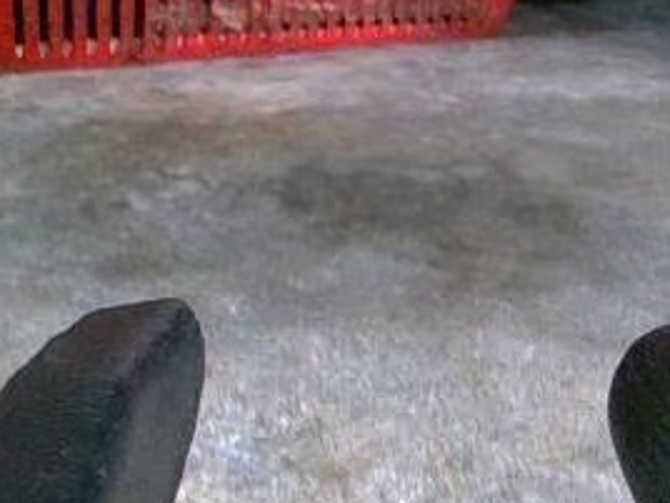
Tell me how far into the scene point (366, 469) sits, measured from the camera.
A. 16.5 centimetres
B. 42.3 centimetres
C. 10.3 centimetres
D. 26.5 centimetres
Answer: A. 16.5 centimetres
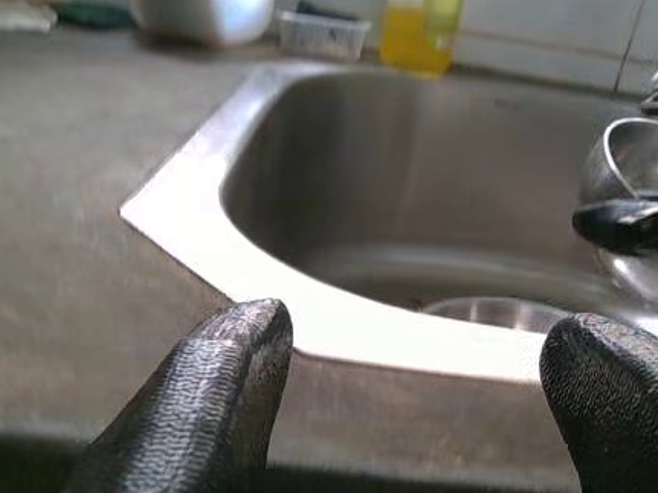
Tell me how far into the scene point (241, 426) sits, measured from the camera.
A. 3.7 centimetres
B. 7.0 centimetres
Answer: B. 7.0 centimetres
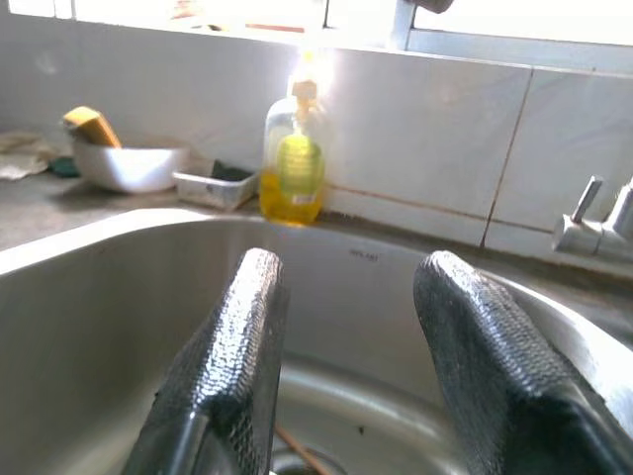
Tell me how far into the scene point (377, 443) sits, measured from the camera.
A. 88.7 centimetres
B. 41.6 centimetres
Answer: B. 41.6 centimetres
